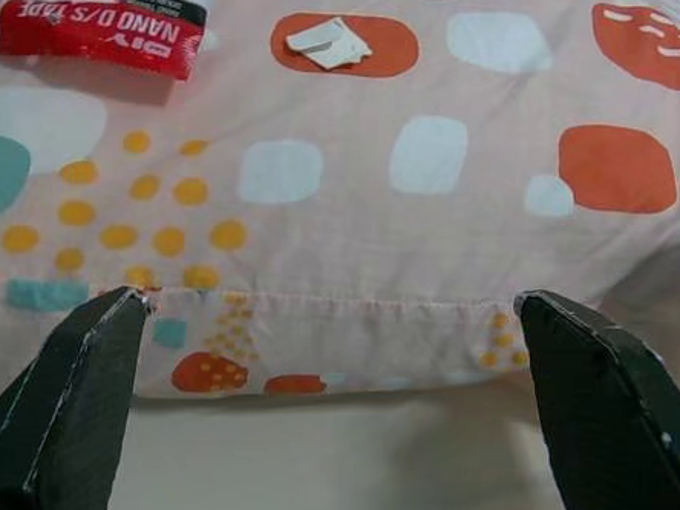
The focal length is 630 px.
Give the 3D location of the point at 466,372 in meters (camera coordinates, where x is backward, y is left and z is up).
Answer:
(-0.319, -0.063, -0.059)

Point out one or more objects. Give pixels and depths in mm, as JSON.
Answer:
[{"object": "small white scrap", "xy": [330, 39], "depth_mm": 325}]

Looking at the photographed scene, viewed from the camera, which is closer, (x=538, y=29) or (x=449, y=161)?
(x=449, y=161)

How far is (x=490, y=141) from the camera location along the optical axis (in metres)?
0.314

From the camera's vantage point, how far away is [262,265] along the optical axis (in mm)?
290

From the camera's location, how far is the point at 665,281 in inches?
12.20

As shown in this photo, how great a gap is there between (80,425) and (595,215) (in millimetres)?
283

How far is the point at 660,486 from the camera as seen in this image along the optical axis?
73 millimetres

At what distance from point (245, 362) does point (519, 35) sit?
0.762 feet

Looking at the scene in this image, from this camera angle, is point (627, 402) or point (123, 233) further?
point (123, 233)

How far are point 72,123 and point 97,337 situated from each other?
241 millimetres

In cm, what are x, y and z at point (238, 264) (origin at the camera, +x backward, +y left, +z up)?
(-28.9, 4.9, -0.4)

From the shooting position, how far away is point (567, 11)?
369 millimetres

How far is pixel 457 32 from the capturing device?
0.344 metres

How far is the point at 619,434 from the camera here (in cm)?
8.1

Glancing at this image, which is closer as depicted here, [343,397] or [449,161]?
[449,161]

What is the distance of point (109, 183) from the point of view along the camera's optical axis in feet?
0.938
